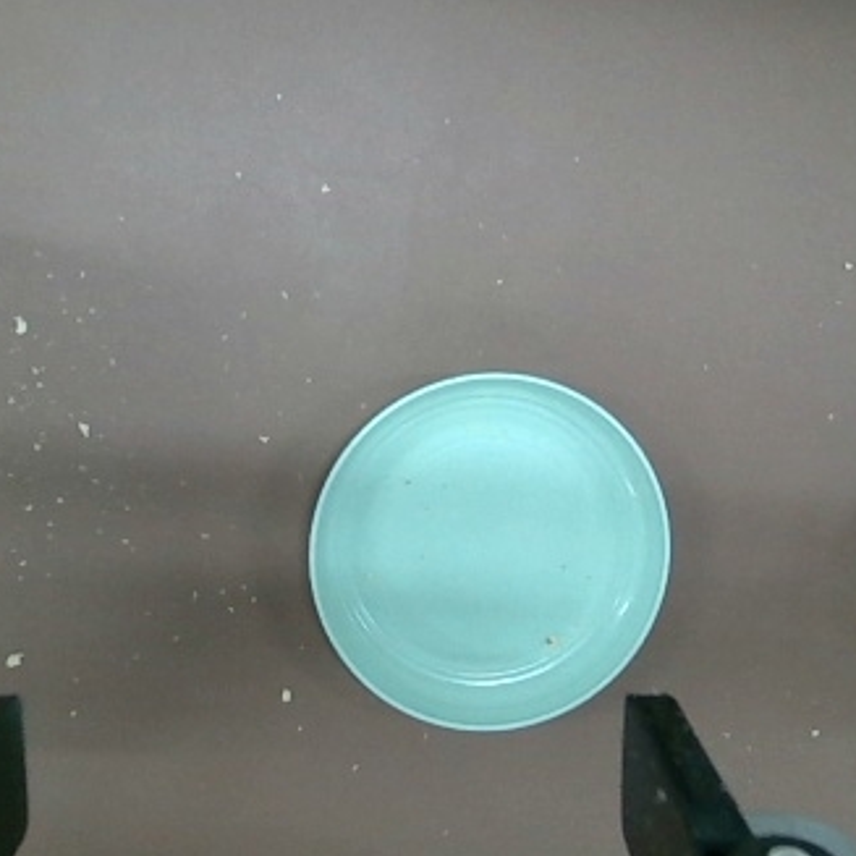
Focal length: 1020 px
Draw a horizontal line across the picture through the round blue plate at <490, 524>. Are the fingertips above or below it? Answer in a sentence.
In the picture, the fingertips are below the round blue plate at <490, 524>.
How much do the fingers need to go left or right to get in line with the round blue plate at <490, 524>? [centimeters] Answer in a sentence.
The lateral move that lines the hand up with the round blue plate at <490, 524> is 7 cm right.
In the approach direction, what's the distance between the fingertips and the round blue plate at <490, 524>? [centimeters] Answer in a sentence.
The remaining forward travel before the fingers are even with the round blue plate at <490, 524> is 40 cm.
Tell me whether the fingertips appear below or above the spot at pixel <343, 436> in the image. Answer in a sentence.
In the image, the fingertips are below the spot at pixel <343, 436>.
